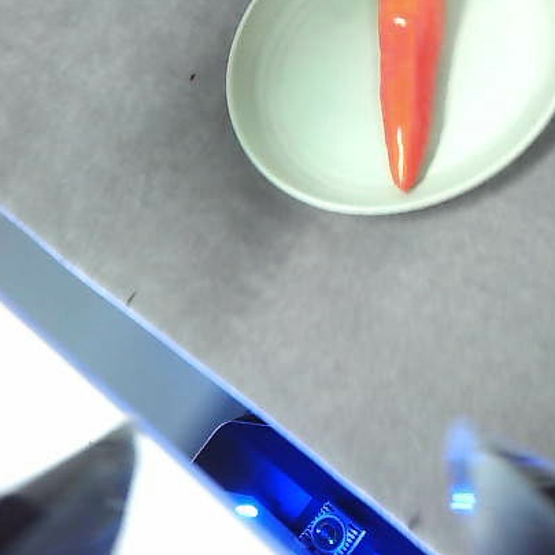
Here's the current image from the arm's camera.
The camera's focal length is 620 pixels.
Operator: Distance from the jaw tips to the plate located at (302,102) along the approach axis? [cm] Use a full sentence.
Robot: The plate located at (302,102) lies ahead of the gripper tips, along the gripper axis, by 30.0 centimeters.
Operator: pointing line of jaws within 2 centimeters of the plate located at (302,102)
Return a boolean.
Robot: false
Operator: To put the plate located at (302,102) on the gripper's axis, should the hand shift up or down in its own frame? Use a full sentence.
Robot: In the gripper's own frame, the vertical direction toward the plate located at (302,102) is up.
